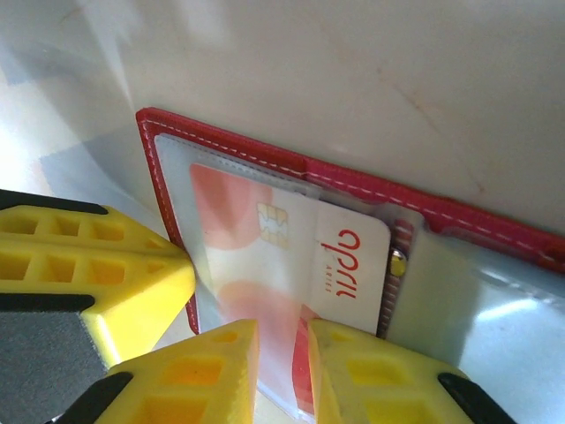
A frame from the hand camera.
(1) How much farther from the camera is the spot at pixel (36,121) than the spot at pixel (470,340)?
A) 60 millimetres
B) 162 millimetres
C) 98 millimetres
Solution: C) 98 millimetres
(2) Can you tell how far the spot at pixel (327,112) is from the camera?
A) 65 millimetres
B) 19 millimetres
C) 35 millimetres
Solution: A) 65 millimetres
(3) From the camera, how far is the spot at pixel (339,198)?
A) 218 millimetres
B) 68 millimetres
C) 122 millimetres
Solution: B) 68 millimetres
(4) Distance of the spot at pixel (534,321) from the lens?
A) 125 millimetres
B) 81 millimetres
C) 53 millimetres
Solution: C) 53 millimetres
